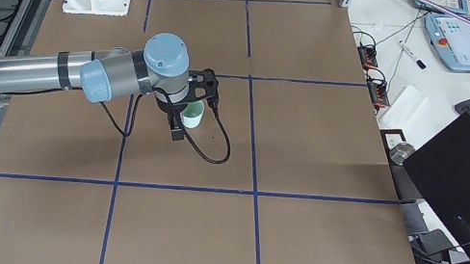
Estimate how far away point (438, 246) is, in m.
1.012
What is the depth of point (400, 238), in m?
0.941
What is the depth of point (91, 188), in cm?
101.5
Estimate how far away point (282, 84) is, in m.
1.228
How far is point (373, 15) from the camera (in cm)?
156.3
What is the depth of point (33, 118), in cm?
114.6
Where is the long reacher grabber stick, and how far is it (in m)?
(457, 13), 1.521 m
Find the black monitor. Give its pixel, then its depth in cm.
(453, 170), 82.4 cm
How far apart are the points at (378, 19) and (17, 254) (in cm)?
158.9
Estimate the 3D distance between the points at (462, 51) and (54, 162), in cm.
158.2
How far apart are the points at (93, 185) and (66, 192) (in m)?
0.076
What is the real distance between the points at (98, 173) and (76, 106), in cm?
25.3
